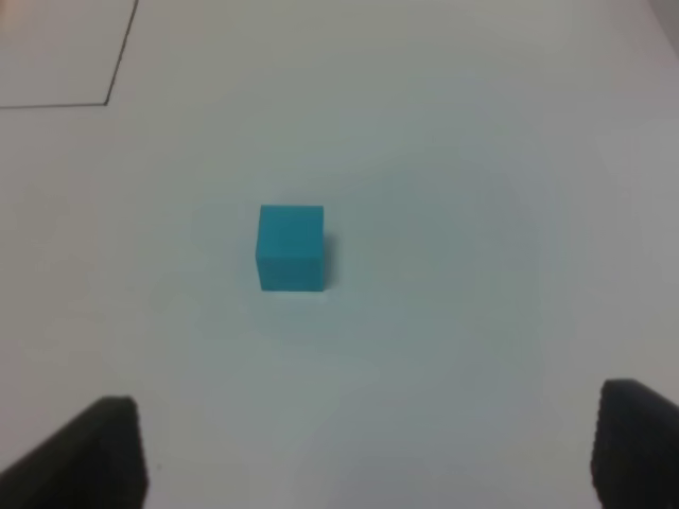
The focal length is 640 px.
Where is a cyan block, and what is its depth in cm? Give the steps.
Location: (289, 257)
Edge pixels: (290, 206), (290, 291)
Size in pixels = 291 - 206 = 85 px
Real size ≈ 5.1 cm
Distance = focal length * real size / size in pixels = 640 * 5.1 / 85 = 38.4 cm
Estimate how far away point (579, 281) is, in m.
0.39
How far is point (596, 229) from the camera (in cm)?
41.5
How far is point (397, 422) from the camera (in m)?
0.33
